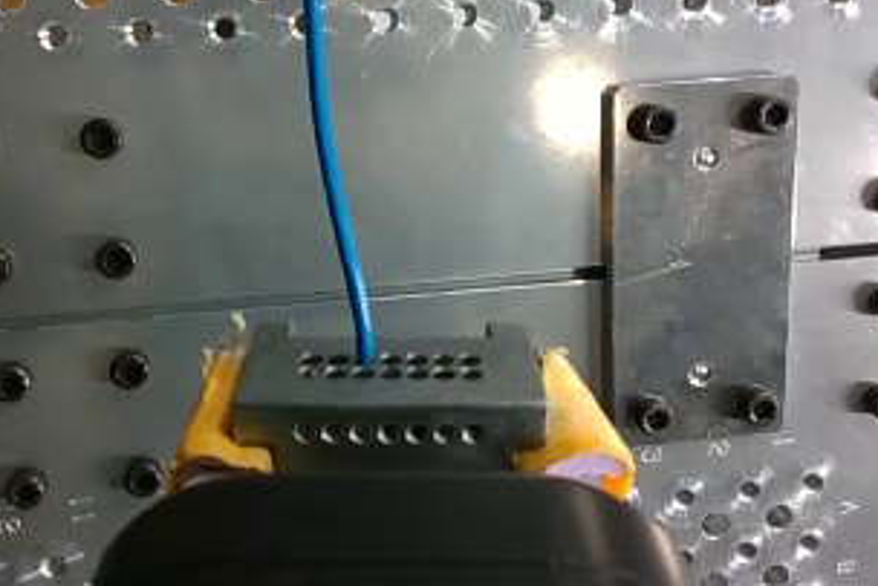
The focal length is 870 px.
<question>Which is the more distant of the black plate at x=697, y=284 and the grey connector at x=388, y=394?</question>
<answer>The black plate is further.</answer>
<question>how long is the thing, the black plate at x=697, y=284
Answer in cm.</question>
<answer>It's about 9.9 cm long.</answer>
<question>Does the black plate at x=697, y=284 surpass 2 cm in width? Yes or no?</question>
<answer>yes</answer>
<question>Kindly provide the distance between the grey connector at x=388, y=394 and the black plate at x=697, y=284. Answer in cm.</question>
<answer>Estimated: 15.2 cm.</answer>
